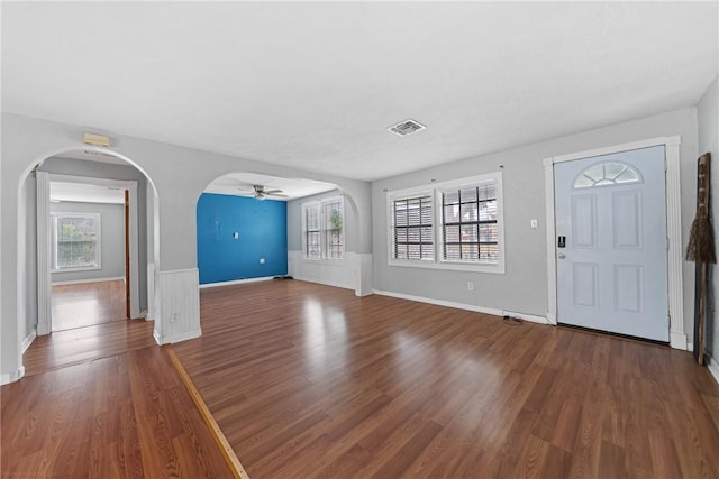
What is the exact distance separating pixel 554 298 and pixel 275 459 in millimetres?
3740

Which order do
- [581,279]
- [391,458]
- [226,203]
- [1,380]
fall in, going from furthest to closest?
[226,203]
[581,279]
[1,380]
[391,458]

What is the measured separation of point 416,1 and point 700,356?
3.82m

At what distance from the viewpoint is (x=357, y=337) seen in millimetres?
3391

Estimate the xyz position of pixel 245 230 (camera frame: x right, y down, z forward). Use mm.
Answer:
(-3410, -269, 7988)

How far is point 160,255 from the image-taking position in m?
3.32

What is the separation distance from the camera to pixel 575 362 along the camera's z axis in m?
2.57

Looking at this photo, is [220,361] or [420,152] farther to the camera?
[420,152]

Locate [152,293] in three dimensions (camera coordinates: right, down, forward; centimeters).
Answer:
(-339, 88, 438)

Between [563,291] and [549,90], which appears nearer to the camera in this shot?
[549,90]

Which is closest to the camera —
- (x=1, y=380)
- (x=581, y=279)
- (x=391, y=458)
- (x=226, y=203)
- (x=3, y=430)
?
(x=391, y=458)

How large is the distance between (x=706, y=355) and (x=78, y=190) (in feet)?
36.9

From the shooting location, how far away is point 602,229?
3.23 meters

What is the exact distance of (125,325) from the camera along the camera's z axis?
4066 mm

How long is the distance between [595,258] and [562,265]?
352mm

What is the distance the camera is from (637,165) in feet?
9.89

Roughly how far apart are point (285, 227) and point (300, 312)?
486 cm

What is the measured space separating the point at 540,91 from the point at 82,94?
392 cm

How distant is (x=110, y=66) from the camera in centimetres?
188

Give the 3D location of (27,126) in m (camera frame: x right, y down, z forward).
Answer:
(-3.19, -1.09, 2.57)

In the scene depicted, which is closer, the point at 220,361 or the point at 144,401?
the point at 144,401

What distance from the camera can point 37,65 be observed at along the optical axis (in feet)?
6.09

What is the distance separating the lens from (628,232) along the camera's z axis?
10.1ft
